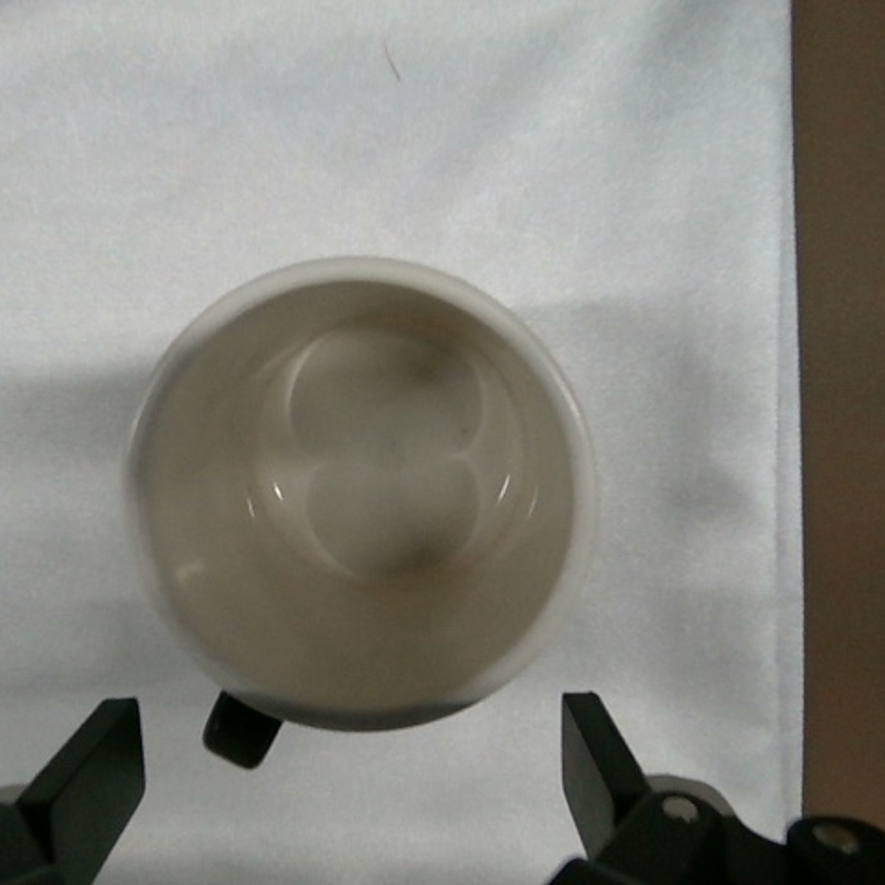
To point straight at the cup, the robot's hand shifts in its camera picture up.
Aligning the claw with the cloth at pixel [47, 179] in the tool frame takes 4.0 inches to the left and 5.4 inches up.
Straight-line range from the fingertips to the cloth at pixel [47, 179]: 7.3 inches.
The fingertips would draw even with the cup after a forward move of 2.6 inches.
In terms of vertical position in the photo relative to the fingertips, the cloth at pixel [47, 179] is further up.
